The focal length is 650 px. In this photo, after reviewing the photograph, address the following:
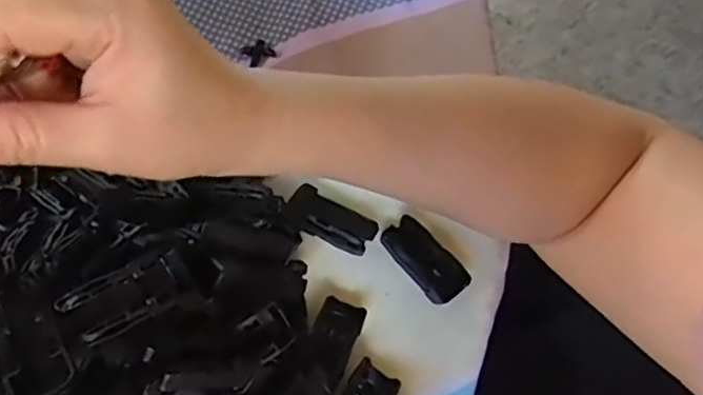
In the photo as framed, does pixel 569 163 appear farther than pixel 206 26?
No

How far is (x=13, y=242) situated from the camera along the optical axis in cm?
23.7

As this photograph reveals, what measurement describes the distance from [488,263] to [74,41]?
224 mm

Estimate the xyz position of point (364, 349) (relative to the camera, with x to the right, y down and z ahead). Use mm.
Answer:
(6, 72, 310)

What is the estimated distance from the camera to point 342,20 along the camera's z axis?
413 mm

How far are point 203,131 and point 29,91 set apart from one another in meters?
0.06

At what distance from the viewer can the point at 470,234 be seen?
1.098ft

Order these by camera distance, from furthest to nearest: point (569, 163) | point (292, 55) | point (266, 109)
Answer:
point (292, 55), point (569, 163), point (266, 109)

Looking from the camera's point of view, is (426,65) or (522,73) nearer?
(426,65)

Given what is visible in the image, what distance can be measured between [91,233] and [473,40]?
26.7 cm

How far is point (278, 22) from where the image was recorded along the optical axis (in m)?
0.41

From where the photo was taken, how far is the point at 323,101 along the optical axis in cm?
26.1

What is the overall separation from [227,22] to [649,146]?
0.26m

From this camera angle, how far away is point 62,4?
187 millimetres

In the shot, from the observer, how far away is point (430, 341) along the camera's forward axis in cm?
31.3

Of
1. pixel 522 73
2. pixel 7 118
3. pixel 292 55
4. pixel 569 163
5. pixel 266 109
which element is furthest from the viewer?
pixel 522 73

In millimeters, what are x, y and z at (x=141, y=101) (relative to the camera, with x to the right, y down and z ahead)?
(-66, -30, 203)

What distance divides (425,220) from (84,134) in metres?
0.18

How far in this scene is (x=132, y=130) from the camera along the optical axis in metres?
0.21

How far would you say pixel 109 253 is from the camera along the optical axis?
238mm

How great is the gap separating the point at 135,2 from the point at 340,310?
0.18 m

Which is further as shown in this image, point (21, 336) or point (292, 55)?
point (292, 55)

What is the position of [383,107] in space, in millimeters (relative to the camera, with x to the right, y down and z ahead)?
(13, -37, 275)
